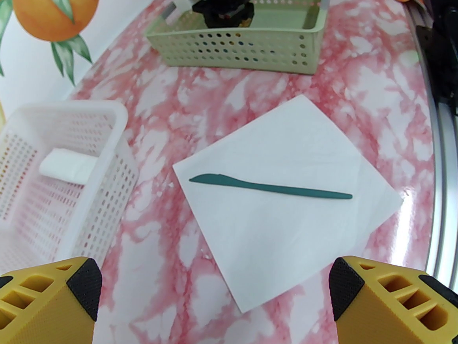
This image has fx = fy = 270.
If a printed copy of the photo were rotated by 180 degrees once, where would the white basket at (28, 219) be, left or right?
Right
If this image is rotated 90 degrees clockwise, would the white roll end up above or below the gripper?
Above
